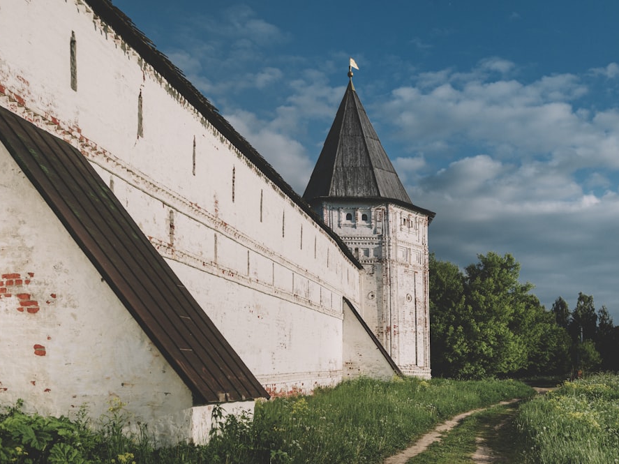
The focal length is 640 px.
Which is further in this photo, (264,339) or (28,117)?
(264,339)

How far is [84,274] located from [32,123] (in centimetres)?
202

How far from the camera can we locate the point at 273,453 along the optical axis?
695cm

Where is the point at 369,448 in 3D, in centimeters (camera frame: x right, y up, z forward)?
(91, -331, 976)

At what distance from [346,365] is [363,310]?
201 inches

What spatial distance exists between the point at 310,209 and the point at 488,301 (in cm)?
2136

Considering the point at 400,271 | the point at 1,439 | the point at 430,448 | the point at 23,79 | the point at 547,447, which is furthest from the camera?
the point at 400,271

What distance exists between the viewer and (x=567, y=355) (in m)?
47.2

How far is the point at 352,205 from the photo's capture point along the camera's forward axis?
1150 inches

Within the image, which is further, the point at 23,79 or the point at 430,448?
the point at 430,448

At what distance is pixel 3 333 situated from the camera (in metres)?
6.08

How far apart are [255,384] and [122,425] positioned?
5.64 ft

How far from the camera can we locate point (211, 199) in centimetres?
1183

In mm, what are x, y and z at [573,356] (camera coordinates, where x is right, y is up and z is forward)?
(19329, -9077, 46625)

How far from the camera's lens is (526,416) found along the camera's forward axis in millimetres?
14040

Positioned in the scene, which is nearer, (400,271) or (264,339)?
(264,339)

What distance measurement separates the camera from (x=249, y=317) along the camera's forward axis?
13586mm

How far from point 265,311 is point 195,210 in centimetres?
448

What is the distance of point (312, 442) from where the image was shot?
830 centimetres

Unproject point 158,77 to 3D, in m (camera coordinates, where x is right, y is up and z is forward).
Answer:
(-2.38, 2.43, 10.09)

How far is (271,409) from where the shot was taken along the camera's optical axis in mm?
9835

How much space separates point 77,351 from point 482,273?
37044 millimetres

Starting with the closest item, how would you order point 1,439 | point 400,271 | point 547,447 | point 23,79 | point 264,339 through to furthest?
point 1,439 → point 23,79 → point 547,447 → point 264,339 → point 400,271
